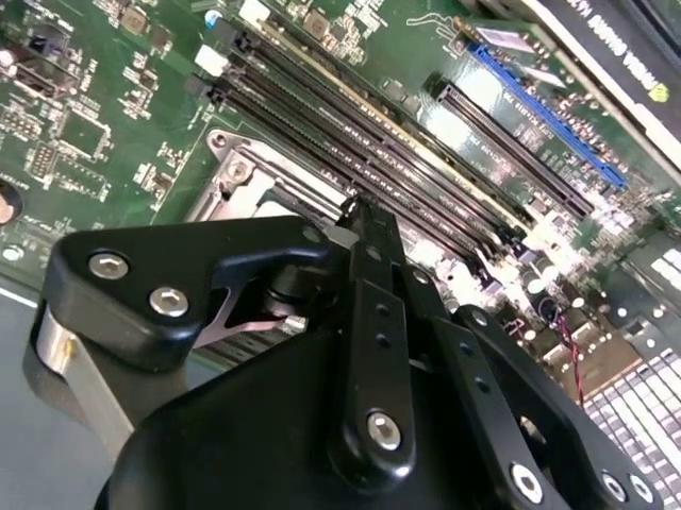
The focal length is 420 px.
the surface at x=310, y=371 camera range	7.9 cm
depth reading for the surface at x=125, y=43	15.2 cm
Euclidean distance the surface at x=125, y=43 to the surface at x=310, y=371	14.2 cm
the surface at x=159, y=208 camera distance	18.7 cm
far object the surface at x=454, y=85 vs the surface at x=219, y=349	The surface at x=219, y=349
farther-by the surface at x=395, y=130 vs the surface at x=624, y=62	7.3 cm
